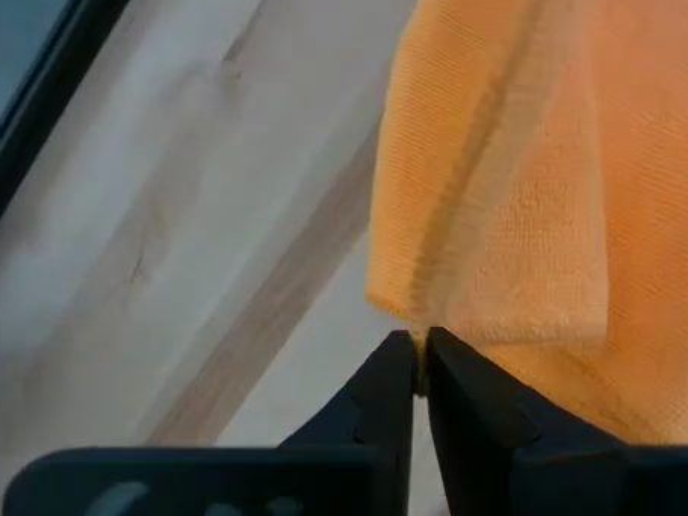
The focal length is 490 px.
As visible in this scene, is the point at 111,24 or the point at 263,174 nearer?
the point at 263,174

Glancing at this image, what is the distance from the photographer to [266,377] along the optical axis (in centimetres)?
23.3

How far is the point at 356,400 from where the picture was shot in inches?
2.79

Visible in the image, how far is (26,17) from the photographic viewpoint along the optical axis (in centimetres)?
33.9

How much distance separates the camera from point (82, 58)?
1.046 feet

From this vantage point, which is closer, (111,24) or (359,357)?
(359,357)

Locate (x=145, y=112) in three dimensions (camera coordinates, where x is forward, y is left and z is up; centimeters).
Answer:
(29.4, 11.6, 8.5)

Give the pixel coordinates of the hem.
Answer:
(531,333)

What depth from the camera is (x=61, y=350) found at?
29.5 centimetres

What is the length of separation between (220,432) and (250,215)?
10.8 centimetres

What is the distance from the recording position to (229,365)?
0.24 meters

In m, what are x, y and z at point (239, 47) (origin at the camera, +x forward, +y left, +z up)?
(0.271, 0.056, 0.115)

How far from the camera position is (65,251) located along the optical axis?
306mm

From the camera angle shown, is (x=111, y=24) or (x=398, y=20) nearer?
(x=398, y=20)

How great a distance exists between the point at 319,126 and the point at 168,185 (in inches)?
3.79

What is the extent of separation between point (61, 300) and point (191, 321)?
4.00 inches

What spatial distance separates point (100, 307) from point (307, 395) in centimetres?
14.3

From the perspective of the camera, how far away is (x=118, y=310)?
11.04 inches
